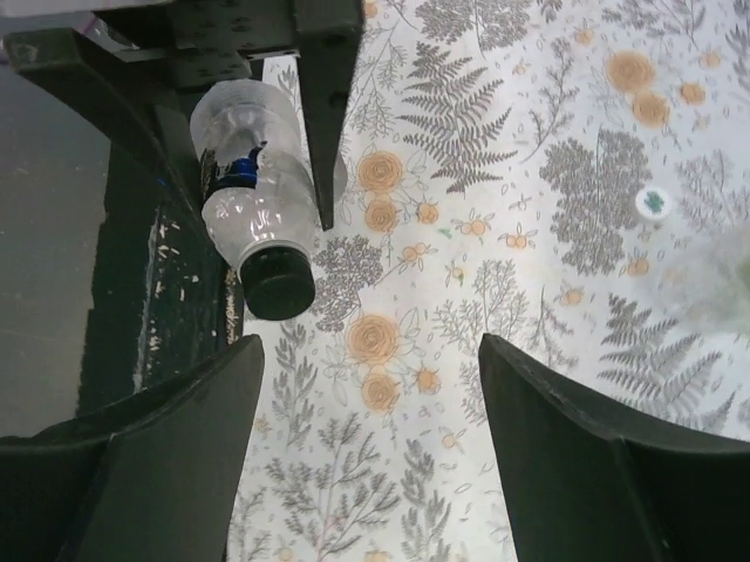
**Excluding the object nearer the left edge of the view, which one remains, the white cap near (x=654, y=204) or the bottle near (x=259, y=213)?**
The white cap.

**Imagine showing someone this image flipped left-to-right; which object would they see farther left, the white cap near (x=654, y=204) or the bottle near (x=259, y=213)?**
The white cap.

**Raising the minimum range of a depth filter until one of the bottle near (x=259, y=213) or the white cap near (x=654, y=204) is dropped, which goes first?**
The bottle.

**If the only one of the bottle near (x=259, y=213) and the white cap near (x=654, y=204) left unmoved is the one nearest the lens, is the bottle near (x=259, y=213) left unmoved?**
Yes.

